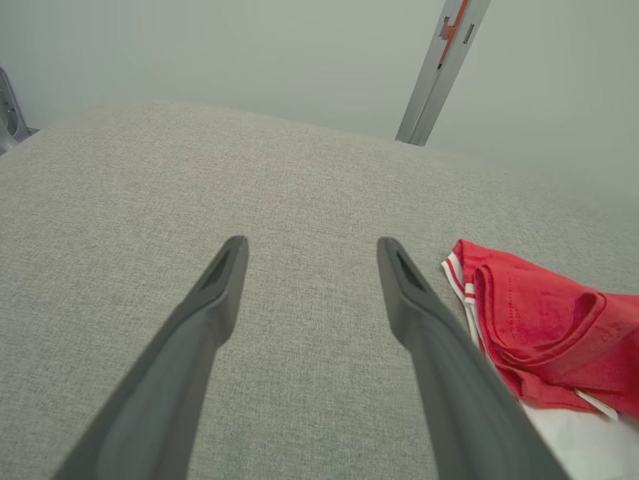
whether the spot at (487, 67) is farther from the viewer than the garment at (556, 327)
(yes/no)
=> Yes
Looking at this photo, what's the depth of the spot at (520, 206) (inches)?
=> It's roughly 14.9 inches from the lens.
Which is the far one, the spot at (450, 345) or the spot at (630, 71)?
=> The spot at (630, 71), by depth.
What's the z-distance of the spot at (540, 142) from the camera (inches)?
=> Depth: 29.5 inches.
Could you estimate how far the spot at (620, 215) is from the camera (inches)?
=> About 16.7 inches from the camera.
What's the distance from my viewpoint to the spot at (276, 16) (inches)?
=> Approximately 23.9 inches.
